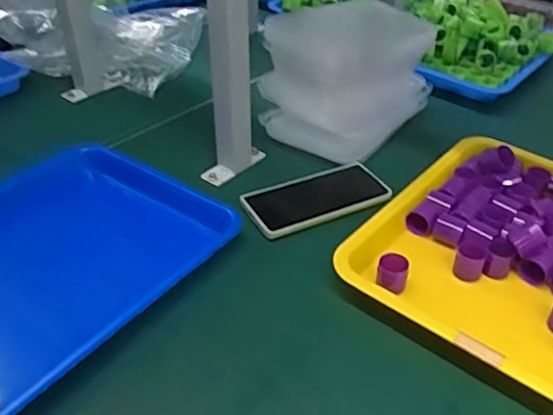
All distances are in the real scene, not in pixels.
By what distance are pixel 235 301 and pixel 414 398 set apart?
0.590 ft

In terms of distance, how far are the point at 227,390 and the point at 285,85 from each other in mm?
397

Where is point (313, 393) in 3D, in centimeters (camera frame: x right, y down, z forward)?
(3.1, 15.4, 47.8)

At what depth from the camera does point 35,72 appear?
2.613 feet

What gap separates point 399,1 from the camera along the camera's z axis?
0.80 m

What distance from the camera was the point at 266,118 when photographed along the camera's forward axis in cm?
75.5

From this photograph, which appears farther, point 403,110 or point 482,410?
point 403,110

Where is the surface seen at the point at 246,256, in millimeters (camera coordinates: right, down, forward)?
(-30, 49, 579)

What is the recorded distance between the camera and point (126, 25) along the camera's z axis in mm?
955

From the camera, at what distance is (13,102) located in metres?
0.77

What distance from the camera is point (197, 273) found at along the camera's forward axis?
1.794ft

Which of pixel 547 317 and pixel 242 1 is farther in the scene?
pixel 242 1

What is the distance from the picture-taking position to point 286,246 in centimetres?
60.3

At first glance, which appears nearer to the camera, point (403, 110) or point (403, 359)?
point (403, 359)

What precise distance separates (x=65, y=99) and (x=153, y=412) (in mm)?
494

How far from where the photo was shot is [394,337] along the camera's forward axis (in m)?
0.51

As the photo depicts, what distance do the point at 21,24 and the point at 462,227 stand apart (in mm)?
644

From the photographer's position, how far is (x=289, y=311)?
1.767 feet

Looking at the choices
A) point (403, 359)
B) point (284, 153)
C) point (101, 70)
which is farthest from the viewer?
point (101, 70)

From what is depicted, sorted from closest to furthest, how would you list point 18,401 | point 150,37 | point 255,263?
1. point 18,401
2. point 255,263
3. point 150,37

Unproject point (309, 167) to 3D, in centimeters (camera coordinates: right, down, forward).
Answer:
(4.1, -5.0, 72.7)

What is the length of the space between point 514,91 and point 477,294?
1.435ft

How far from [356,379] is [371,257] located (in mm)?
132
